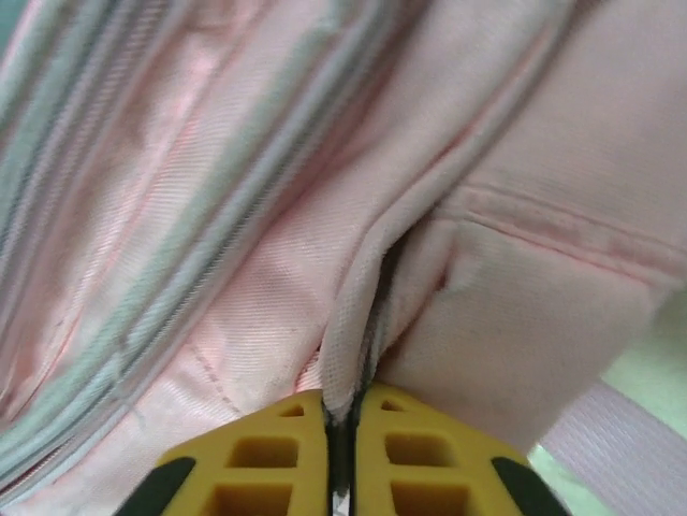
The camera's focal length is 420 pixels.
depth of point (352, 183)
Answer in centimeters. Estimated at 8.8 centimeters.
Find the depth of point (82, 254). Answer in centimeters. 12.2 centimeters, roughly.
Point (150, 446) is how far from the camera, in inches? It's 4.8 inches away.
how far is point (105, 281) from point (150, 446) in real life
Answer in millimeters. 49 millimeters or so.
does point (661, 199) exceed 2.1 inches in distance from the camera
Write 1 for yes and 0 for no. 1
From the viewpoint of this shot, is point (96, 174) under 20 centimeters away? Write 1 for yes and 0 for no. 1
